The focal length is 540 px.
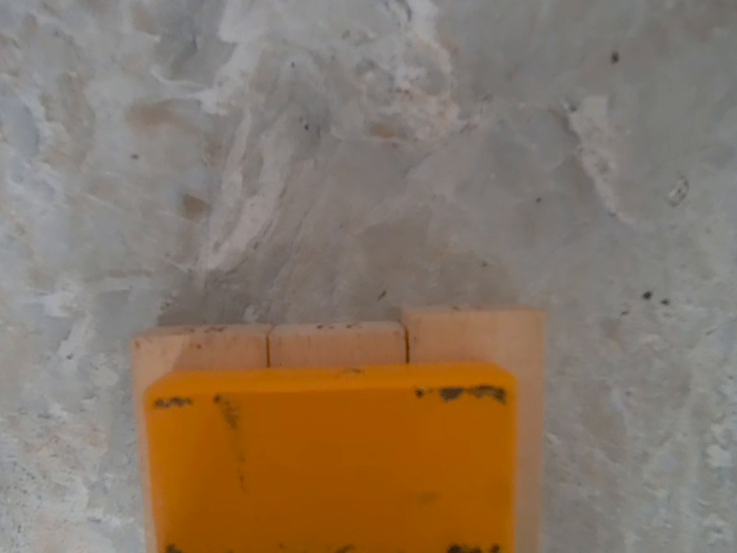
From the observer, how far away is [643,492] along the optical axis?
0.376 feet

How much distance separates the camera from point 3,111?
0.341ft

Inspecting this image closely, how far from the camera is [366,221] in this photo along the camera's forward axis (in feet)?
0.358

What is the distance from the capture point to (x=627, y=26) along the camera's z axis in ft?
0.364

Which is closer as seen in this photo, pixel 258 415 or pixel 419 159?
pixel 258 415

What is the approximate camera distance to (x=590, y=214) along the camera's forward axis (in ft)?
0.367

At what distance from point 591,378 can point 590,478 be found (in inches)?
0.80

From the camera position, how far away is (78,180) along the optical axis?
0.346 ft

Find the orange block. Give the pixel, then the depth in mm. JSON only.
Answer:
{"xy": [330, 464], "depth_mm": 81}

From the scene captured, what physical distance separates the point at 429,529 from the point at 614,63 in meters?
0.089

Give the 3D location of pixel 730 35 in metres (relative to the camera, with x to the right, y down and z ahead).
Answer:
(0.069, -0.042, 0.112)

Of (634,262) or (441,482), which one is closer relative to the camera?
(441,482)

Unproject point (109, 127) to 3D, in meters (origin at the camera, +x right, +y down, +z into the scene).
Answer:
(-0.050, -0.026, 0.105)

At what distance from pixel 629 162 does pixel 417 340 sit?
55mm

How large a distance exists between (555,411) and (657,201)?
44 mm

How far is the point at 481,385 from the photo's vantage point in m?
0.082

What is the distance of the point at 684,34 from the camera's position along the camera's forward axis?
11.2 centimetres

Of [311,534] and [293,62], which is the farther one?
[293,62]
